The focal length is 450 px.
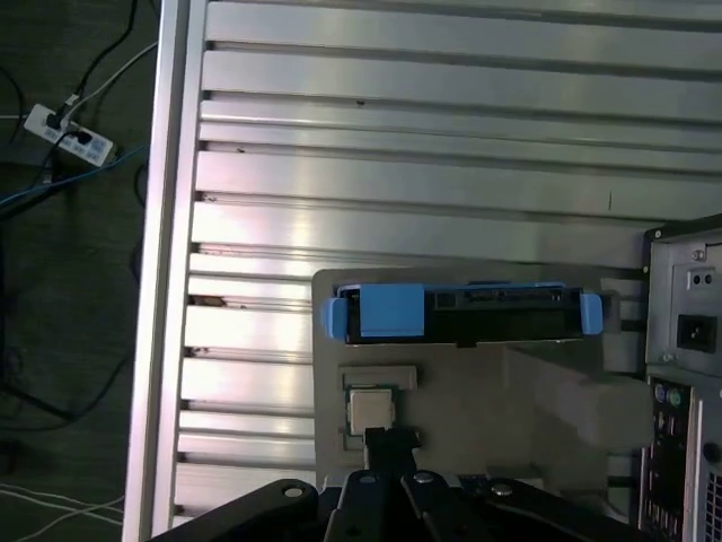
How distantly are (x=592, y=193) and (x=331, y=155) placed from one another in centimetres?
20.6

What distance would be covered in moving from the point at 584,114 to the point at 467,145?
96 mm

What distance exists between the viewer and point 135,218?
1.184 m

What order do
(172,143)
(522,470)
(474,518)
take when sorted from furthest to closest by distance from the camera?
(172,143) > (522,470) > (474,518)

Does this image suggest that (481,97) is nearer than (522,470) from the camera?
No

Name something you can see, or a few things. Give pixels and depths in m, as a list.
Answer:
- disk (457, 313): 0.186 m
- small square chip (370, 410): 0.318 m

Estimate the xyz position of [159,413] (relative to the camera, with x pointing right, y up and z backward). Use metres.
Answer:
(-0.153, -0.106, -0.343)

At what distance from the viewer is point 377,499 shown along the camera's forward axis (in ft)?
0.337

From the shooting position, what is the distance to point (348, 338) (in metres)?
0.184

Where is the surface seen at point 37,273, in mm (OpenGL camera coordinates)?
(-850, 6, -1174)

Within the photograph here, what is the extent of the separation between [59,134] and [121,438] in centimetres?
81.3

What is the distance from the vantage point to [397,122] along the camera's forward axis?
349mm

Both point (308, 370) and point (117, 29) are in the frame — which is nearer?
point (308, 370)

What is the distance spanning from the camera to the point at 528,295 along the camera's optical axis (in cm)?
18.8

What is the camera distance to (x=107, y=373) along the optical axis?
3.848ft

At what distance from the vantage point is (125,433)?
1.172m

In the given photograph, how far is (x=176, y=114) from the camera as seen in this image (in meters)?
0.348

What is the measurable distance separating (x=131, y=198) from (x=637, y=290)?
3.925ft
